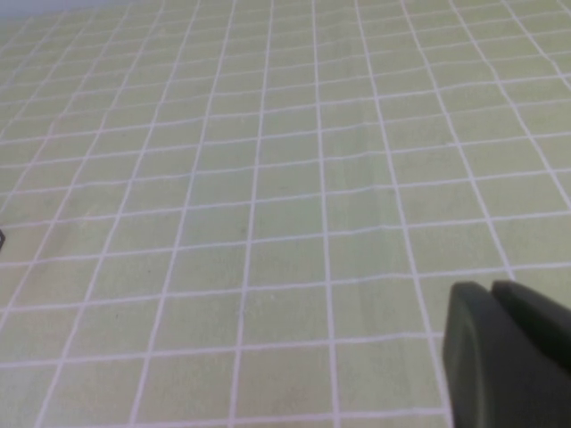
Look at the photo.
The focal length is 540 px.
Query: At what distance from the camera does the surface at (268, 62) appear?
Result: 0.572 metres
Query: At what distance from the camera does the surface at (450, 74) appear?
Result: 0.492 metres
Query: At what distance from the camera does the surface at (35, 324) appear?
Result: 0.333 metres
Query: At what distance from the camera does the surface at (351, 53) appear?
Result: 0.557 metres
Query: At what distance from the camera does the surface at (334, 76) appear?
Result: 0.527 metres
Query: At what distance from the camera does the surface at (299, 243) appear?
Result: 0.352 metres
